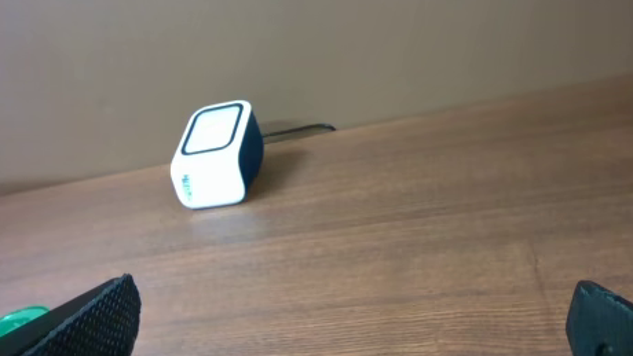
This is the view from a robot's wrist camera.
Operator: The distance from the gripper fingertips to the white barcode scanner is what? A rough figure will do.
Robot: 44 cm
